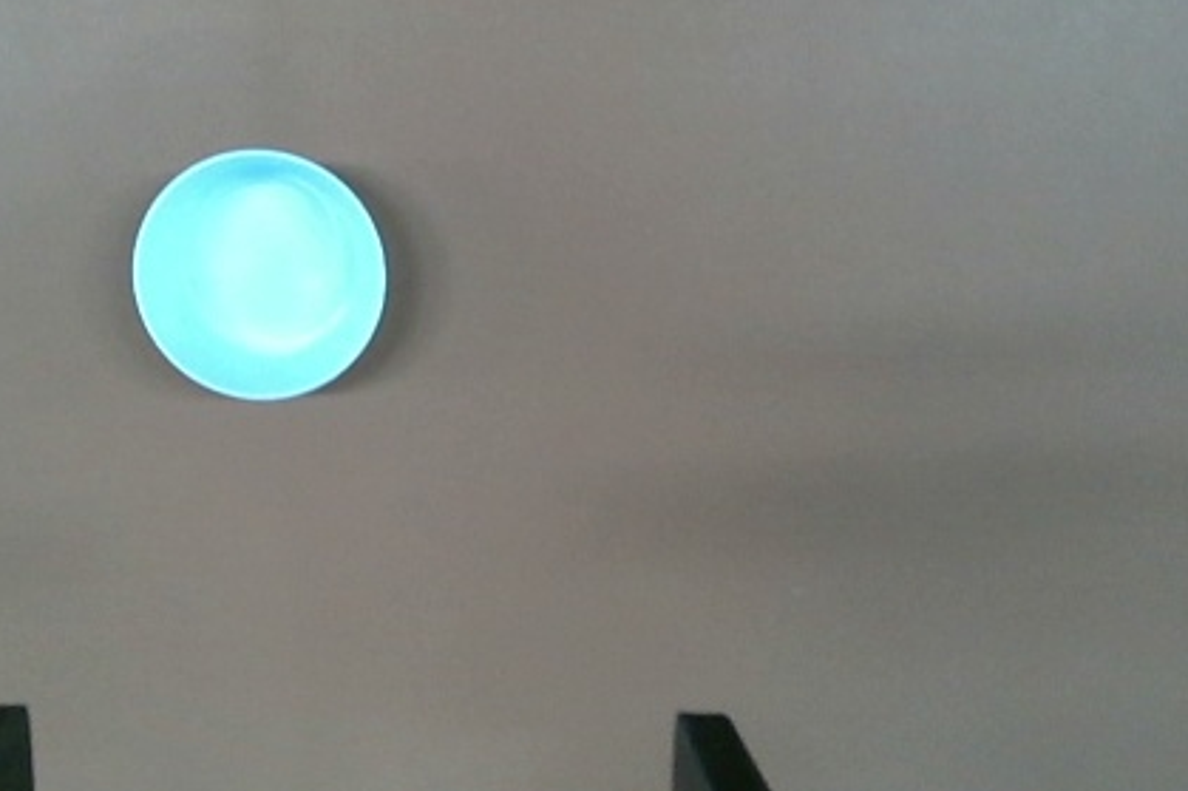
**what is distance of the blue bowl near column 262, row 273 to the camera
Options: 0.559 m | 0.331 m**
0.559 m

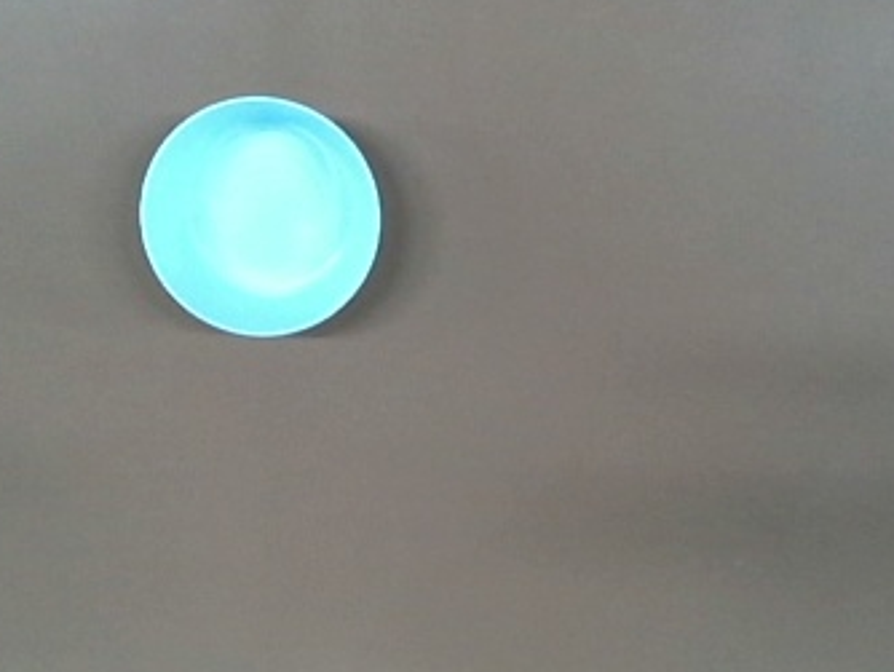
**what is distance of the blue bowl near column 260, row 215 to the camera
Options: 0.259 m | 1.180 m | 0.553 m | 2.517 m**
0.553 m

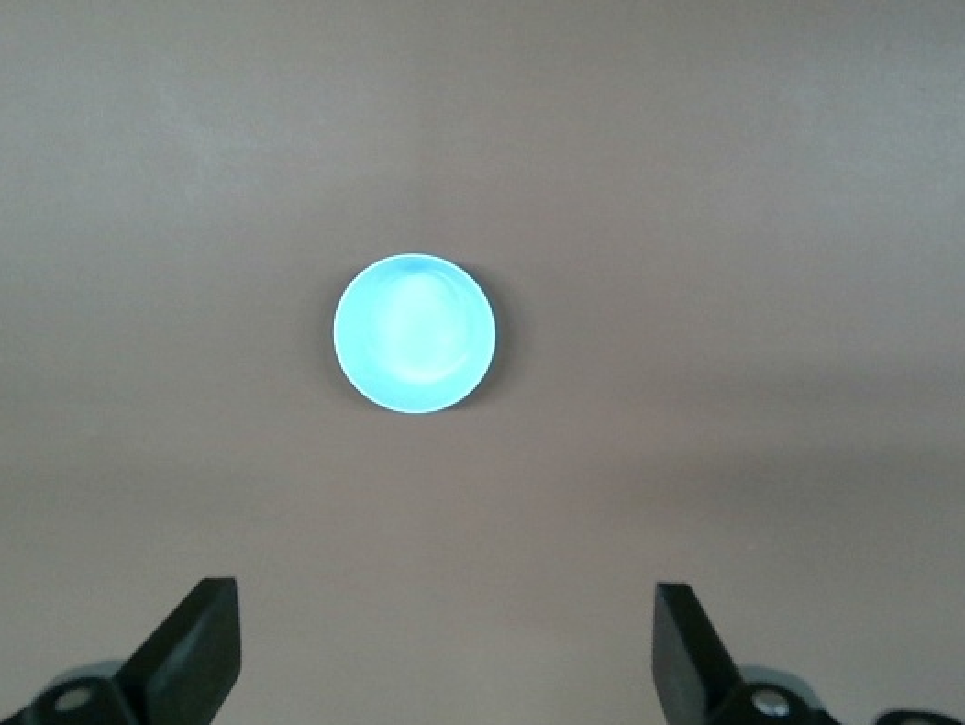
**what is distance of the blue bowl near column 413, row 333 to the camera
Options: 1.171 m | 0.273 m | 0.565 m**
0.565 m

